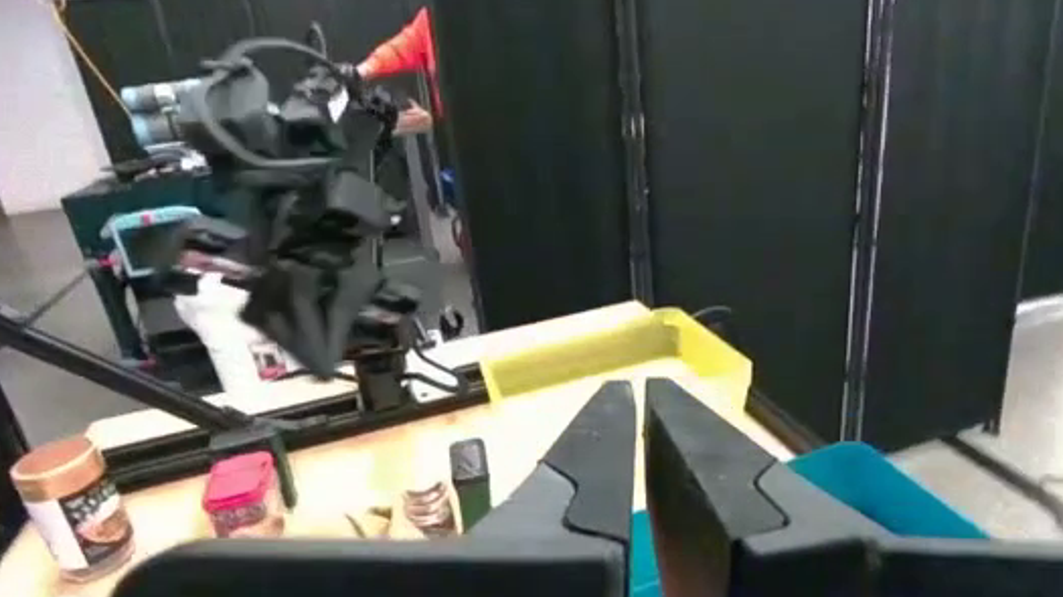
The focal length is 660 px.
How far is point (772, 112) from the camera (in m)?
1.422
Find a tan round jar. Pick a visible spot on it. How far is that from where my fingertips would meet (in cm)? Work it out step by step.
Where the fingertips would meet: at (635, 402), depth ~ 10.9 cm
Tan round jar: at (71, 498), depth ~ 53.2 cm
Ahead = object depth - fingertip depth = 53.2 - 10.9 = 42.3 cm
Right of the fingertips ~ -42.2 cm
Down from the fingertips ~ 15.2 cm
Straight-line distance = sqrt(ahead**2 + right**2 + down**2) = sqrt(42.3**2 + (-42.2)**2 + 15.2**2) = 61.7 cm
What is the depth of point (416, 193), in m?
3.526
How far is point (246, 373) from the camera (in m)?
2.180
